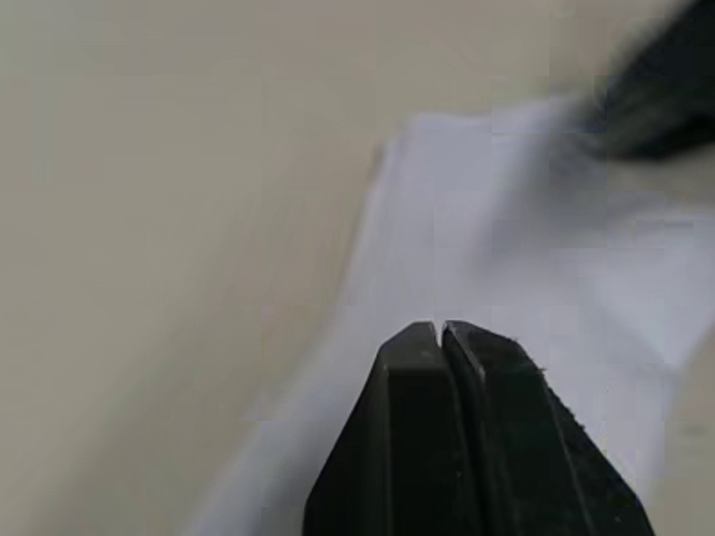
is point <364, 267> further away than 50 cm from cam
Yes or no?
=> No.
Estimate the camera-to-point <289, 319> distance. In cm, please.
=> Roughly 17.9 cm.
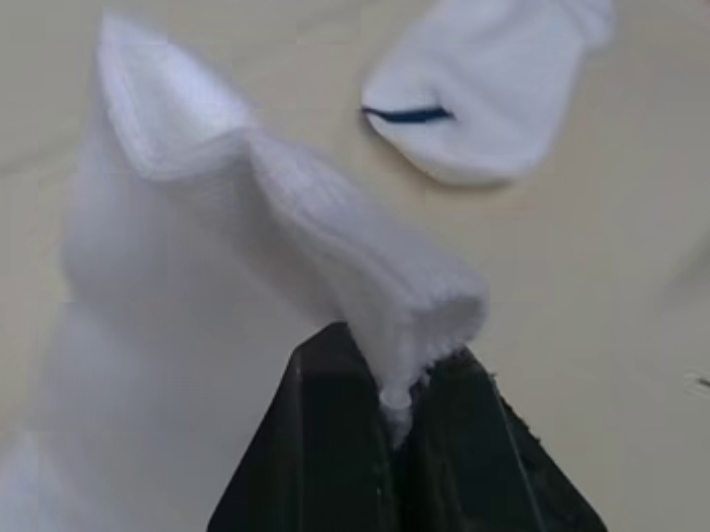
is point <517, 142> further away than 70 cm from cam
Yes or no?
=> No.
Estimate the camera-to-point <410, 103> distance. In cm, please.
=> Roughly 33.2 cm.
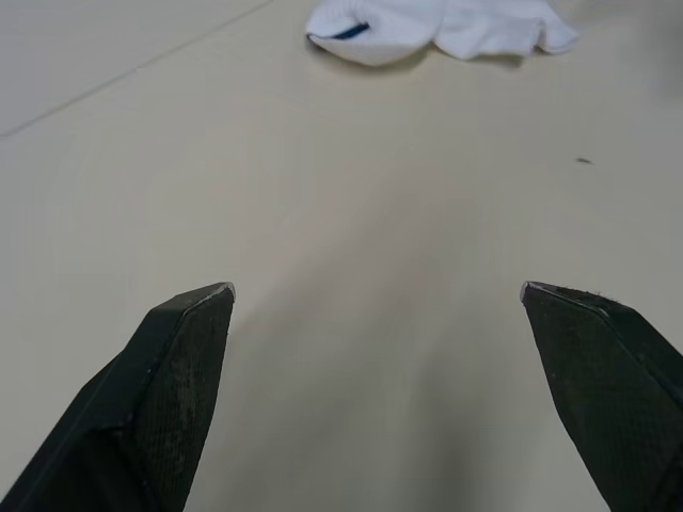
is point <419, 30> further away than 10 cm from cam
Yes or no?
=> Yes.
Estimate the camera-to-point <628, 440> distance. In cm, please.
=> Roughly 6.5 cm.
